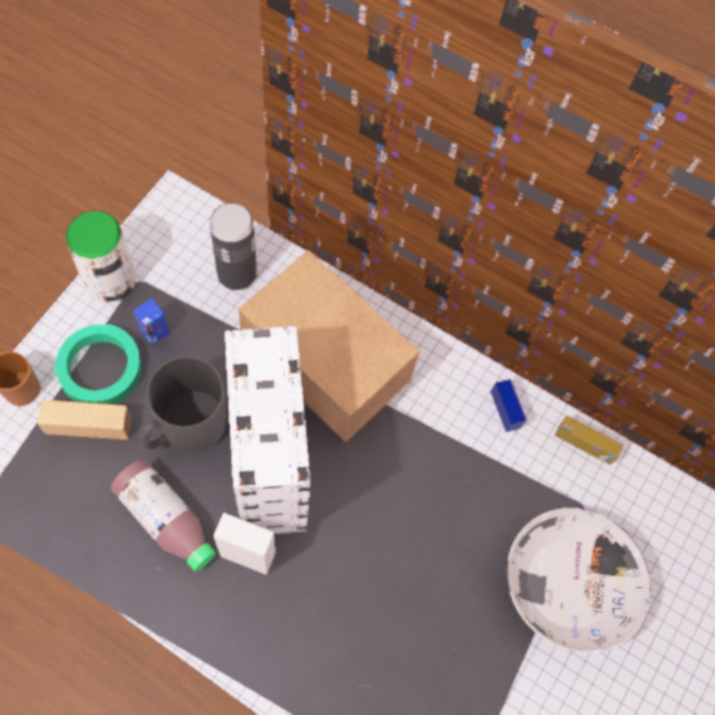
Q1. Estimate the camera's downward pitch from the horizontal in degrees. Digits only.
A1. 67

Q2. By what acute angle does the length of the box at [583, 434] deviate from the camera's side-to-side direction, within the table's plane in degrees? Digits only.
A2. 29

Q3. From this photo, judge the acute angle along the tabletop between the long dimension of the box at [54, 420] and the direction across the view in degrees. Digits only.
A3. 3

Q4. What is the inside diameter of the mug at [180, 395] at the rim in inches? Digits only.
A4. 3

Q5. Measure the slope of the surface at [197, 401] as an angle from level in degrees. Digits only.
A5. 1

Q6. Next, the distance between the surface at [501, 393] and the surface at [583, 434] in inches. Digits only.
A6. 4

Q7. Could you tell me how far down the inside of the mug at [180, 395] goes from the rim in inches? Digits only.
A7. 4

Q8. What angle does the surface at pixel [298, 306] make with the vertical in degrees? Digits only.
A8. 90

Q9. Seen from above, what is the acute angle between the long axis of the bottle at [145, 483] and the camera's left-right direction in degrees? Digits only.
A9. 46

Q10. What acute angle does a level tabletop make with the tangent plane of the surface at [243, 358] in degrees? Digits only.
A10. 0

